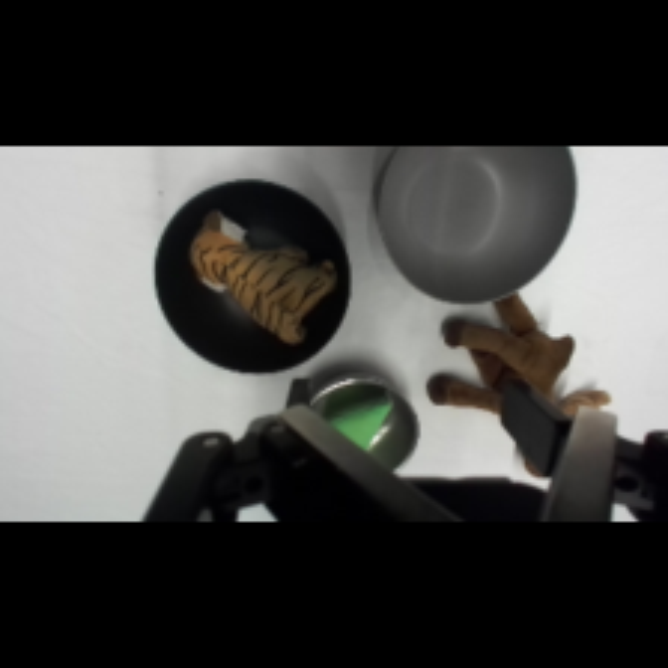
range the black bowl located at x=213, y=332 to the deer located at x=514, y=359: 30.8 cm.
range the grey bowl located at x=475, y=216 to the handled silver pan located at x=359, y=418: 24.1 cm.
object width the black bowl located at x=213, y=332: 17.7 cm.
the deer located at x=514, y=359 z distance from camera: 36.7 cm.
